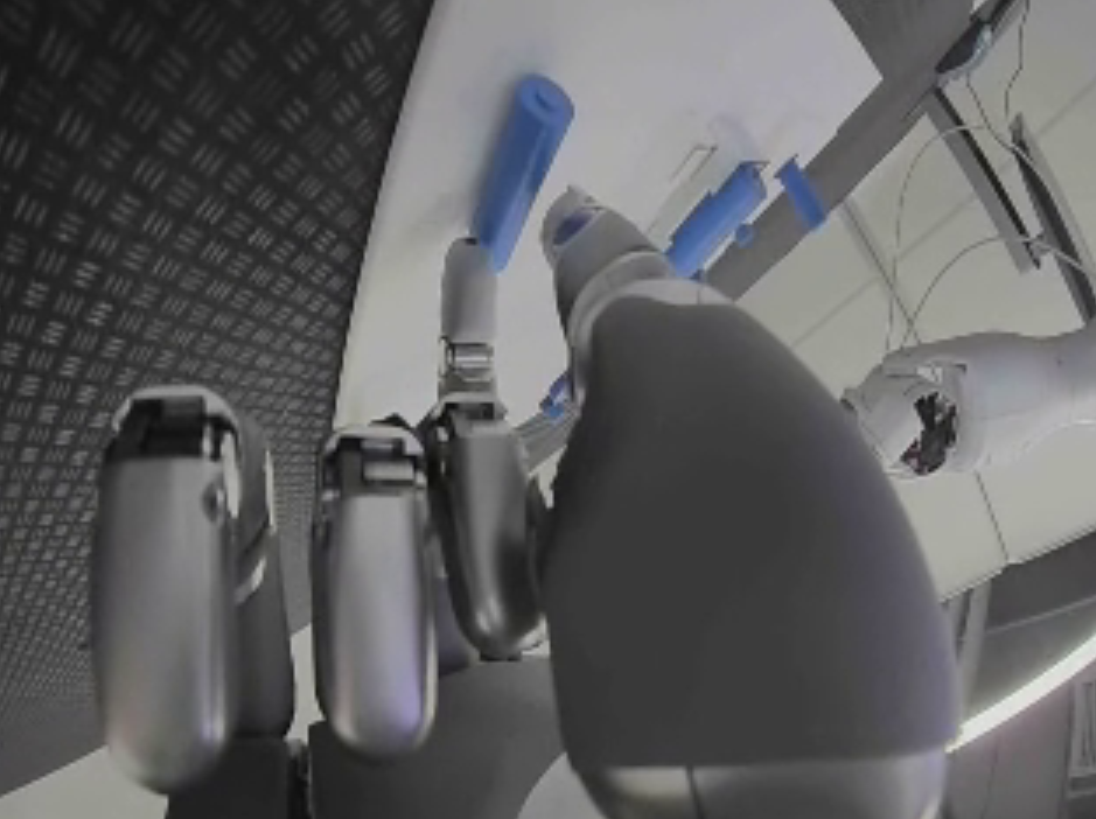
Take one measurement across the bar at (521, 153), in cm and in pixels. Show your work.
Physical span ≈ 4.0 cm
Endpoints: (482, 242), (552, 86)
Span in the image = √((552 − 482)² + (242 − 86)²) = 171 px
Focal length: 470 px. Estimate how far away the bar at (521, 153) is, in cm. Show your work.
Distance = focal length × physical span ÷ span in the image = 470 × 4.0 ÷ 171 = 11.0 cm
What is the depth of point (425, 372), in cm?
20.2
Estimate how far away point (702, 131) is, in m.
0.183
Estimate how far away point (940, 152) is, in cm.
109.1
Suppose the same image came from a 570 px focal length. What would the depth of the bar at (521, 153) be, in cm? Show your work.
Distance = focal length × physical span ÷ span in the image = 570 × 4.0 ÷ 171 = 13.3 cm
